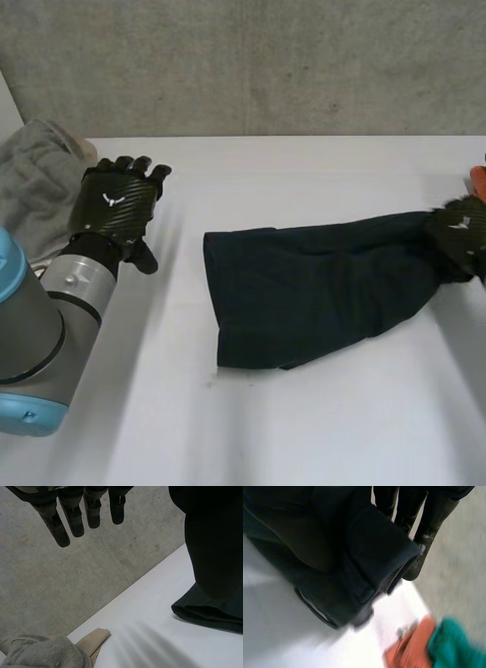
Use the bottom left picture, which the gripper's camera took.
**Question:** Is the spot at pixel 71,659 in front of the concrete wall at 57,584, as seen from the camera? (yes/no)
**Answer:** yes

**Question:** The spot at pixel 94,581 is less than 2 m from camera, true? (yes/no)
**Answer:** yes

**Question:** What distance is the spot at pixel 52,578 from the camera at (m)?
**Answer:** 0.605 m

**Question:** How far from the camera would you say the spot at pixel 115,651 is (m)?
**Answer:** 0.323 m

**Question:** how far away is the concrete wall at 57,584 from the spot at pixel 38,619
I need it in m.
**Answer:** 0.158 m

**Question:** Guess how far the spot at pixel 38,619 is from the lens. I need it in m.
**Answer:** 0.597 m

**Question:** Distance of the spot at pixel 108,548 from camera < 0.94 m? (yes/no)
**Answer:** yes

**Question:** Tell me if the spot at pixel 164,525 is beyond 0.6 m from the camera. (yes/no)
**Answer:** yes

